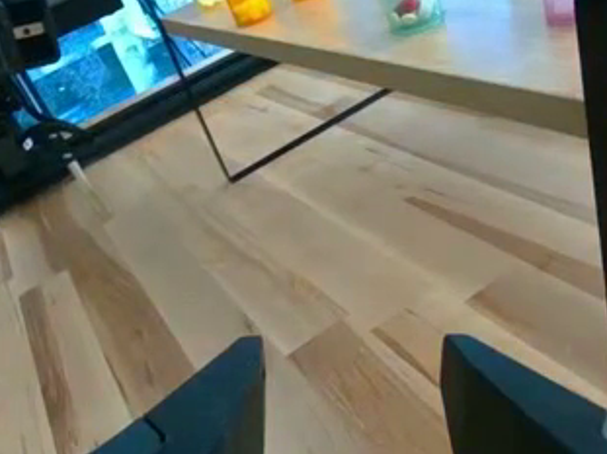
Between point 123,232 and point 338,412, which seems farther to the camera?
point 123,232

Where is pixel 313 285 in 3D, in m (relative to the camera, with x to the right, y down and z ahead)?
(0.006, 0.037, 0.392)

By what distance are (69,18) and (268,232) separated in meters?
0.74

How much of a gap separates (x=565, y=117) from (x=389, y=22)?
116 millimetres

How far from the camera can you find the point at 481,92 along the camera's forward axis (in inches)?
8.12

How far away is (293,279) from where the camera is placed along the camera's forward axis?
405 mm

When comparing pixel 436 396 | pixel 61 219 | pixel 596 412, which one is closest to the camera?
pixel 596 412

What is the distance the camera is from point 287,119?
2.074 ft

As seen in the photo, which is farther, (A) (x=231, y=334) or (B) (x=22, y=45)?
(B) (x=22, y=45)

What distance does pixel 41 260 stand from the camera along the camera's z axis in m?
0.55

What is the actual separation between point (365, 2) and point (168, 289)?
236mm

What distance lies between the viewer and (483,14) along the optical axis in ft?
0.83

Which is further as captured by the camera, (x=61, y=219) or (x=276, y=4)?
(x=61, y=219)

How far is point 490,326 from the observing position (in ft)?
1.04

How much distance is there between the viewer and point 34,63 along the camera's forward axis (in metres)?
0.55

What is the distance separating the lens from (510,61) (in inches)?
8.25

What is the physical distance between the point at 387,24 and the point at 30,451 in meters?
0.30

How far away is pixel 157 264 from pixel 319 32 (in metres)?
0.24

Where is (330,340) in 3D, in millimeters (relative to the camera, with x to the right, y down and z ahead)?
(15, 63, 346)

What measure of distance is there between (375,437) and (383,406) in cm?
1.8

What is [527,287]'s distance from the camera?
333 millimetres

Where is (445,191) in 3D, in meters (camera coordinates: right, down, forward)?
(0.097, -0.024, 0.433)

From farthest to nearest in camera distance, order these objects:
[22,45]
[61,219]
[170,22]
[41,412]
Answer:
[61,219], [22,45], [170,22], [41,412]
